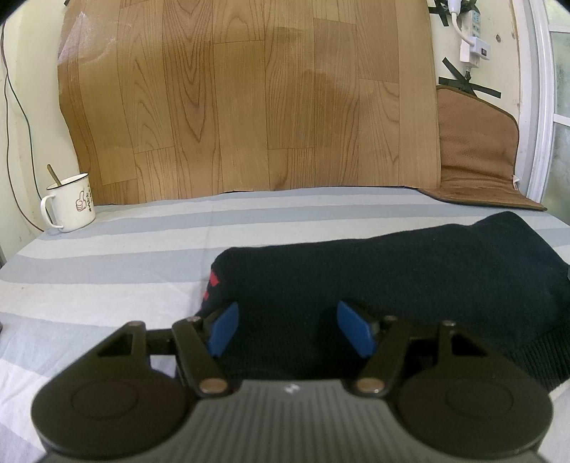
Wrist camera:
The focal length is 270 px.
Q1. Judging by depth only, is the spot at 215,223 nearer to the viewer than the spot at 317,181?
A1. yes

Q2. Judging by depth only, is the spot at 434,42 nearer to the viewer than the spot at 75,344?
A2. no

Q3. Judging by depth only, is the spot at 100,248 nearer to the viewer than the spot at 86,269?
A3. no

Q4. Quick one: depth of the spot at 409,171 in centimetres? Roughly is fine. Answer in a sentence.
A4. The depth of the spot at 409,171 is 50 cm.

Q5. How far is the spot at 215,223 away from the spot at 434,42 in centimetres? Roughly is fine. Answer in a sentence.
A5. The distance of the spot at 215,223 from the spot at 434,42 is about 59 cm.

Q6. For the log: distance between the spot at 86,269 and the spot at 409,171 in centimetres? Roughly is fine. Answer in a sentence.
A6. As the crow flies, the spot at 86,269 to the spot at 409,171 is 58 cm.

